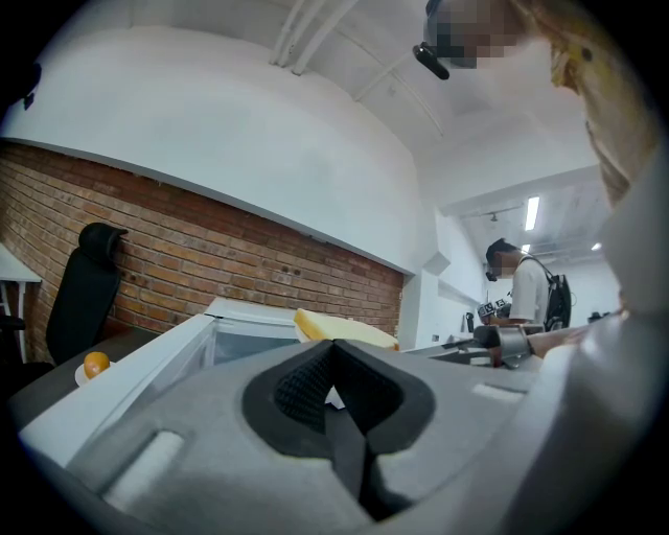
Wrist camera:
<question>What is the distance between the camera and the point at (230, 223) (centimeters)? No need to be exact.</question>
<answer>Its depth is about 70 cm.</answer>
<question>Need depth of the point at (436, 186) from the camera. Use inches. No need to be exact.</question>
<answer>Somewhere near 60 in.</answer>
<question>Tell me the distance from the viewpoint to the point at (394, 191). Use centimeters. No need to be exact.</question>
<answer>It's about 133 cm away.</answer>
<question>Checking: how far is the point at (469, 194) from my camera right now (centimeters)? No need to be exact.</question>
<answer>122 cm, roughly.</answer>
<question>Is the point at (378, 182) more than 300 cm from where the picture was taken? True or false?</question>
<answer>false</answer>
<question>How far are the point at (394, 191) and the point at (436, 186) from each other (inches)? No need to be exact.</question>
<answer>Roughly 27 in in a straight line.</answer>
